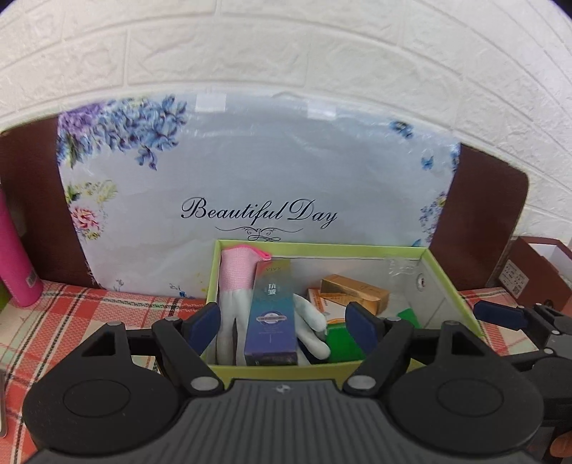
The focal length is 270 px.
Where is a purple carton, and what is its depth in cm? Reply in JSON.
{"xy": [271, 343], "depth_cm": 19.3}
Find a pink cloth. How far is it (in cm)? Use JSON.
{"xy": [239, 260], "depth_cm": 28.7}
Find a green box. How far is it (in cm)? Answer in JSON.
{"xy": [433, 298], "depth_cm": 30.2}
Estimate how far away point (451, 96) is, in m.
0.248
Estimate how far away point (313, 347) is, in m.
0.219
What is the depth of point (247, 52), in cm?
21.6
